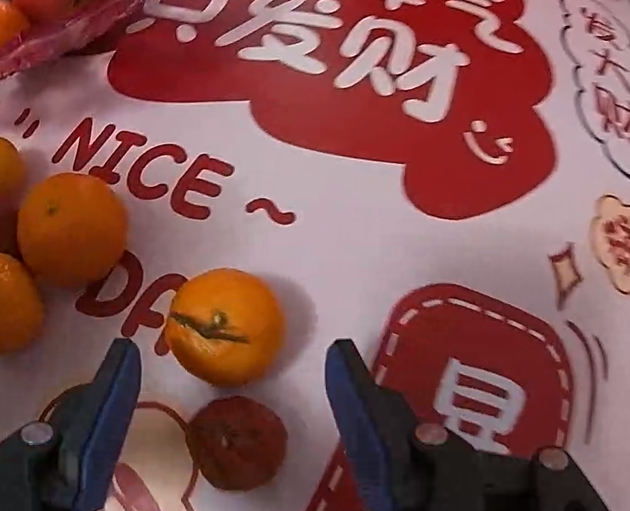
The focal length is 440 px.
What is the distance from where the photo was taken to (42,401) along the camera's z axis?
5.54 inches

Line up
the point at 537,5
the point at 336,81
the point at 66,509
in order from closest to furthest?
the point at 66,509
the point at 336,81
the point at 537,5

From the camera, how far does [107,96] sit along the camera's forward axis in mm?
206

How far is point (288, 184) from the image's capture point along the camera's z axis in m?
0.19

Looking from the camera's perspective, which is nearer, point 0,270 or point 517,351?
point 0,270

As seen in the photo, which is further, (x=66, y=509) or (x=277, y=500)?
(x=277, y=500)

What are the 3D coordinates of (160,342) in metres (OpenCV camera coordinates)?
(-0.058, 0.034, 0.156)

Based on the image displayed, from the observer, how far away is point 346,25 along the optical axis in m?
0.24

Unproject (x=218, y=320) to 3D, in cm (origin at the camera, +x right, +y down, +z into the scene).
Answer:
(-2.9, 2.0, 12.9)

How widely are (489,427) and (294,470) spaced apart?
0.08m

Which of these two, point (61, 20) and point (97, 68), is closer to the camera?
point (61, 20)

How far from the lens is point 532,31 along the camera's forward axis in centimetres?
25.9

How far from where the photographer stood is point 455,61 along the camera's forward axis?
9.17 inches

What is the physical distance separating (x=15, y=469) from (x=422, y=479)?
0.08 meters

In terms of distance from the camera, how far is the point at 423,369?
0.16 metres

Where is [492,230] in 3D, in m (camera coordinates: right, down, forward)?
(0.081, -0.010, 0.187)

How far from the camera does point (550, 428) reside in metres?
0.15

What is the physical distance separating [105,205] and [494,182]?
0.17 metres

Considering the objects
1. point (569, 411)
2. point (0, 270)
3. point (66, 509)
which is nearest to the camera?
point (66, 509)

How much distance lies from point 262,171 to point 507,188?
0.387 ft

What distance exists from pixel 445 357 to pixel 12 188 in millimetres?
202

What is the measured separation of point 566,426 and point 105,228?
20.1cm

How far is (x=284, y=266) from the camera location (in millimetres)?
173
